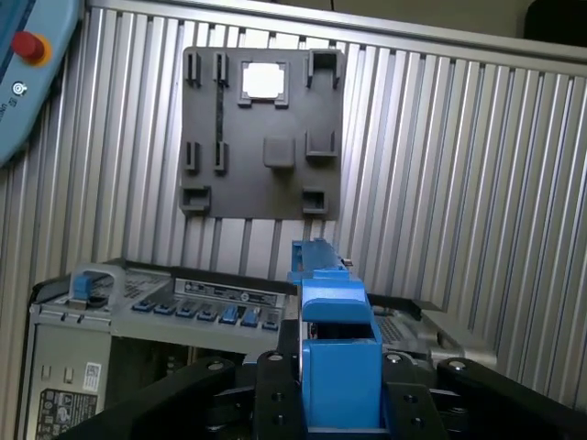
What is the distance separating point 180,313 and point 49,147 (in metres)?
0.32

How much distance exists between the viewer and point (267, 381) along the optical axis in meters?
0.10

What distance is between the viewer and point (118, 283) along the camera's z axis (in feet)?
1.13

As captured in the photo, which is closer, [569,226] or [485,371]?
[485,371]

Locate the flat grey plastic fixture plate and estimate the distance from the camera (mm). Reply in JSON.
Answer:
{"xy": [249, 187], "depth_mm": 476}

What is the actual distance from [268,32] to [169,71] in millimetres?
140

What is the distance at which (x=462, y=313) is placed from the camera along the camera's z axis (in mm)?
487

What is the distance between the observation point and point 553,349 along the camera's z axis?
0.49 m

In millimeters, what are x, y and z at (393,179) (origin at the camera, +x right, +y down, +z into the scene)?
(133, -61, 483)

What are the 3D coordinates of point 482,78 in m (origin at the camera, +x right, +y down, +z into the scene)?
(0.256, -0.198, 0.485)

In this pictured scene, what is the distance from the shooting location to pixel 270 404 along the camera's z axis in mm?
90

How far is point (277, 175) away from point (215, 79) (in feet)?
0.47

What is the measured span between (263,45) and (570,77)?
414 millimetres

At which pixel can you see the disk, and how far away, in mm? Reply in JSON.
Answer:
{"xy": [339, 367], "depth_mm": 103}

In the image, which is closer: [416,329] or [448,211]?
[416,329]

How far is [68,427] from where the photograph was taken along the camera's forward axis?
0.32 m

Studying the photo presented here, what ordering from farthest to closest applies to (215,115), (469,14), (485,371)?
(469,14)
(215,115)
(485,371)

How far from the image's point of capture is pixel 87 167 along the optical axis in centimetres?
47.8

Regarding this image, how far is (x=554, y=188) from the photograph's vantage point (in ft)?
1.60
